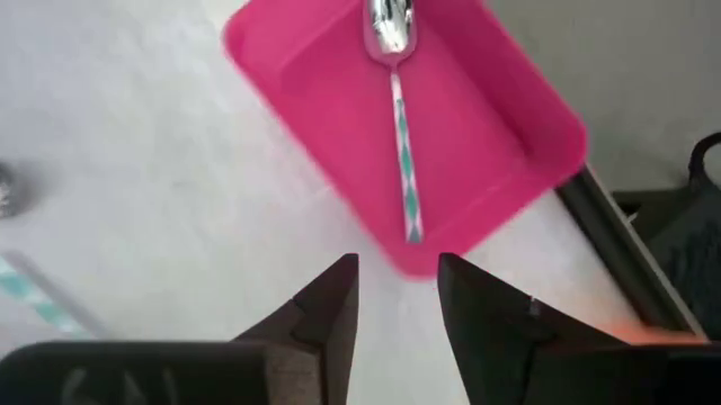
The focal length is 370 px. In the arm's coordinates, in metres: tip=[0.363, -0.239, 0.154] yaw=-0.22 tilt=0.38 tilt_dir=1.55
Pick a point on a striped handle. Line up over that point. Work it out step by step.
Striped handle: at (411, 203)
Where the gripper would land: (393, 233)
Gap right in the picture ≈ 0.013 m
Gap up in the picture ≈ 0.021 m
Picture right, in the arm's axes = (cos(yaw), sin(yaw)) = (cos(-0.22), sin(-0.22)) = (0.976, -0.218)
Picture up, in the arm's axes = (-sin(yaw), cos(yaw)) = (0.218, 0.976)
Move = gap right × picture right + gap up × picture up = 0.013 × (0.976, -0.218) + 0.021 × (0.218, 0.976) = (0.017, 0.018) m
New position = tip + move = (0.363, -0.239) + (0.017, 0.018) = (0.380, -0.221) m
Distance to move = √(0.017² + 0.018²) = 0.025 m
Lined up before the move (within 0.02 m)? 0.025 ≥ 0.02, so no
